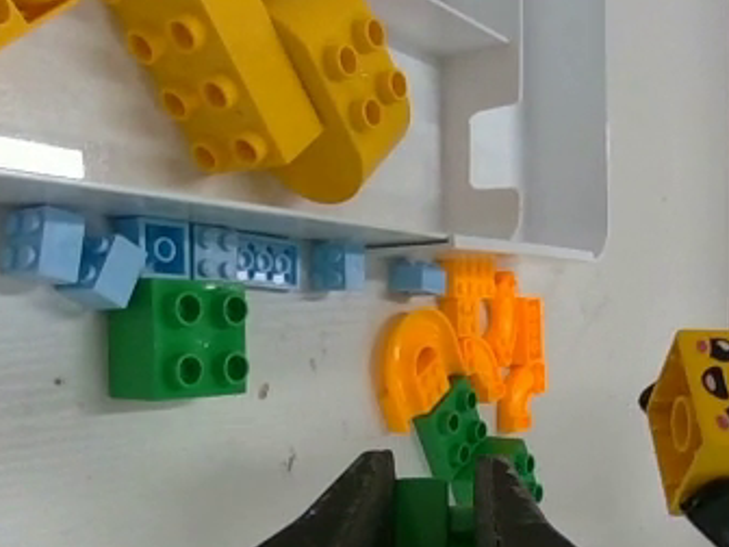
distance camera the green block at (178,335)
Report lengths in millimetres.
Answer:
About 220 millimetres
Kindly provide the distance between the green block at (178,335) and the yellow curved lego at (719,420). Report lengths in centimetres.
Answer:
About 13.6 centimetres
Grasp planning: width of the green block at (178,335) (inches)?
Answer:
About 1.4 inches
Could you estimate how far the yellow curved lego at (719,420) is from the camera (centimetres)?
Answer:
About 18.2 centimetres
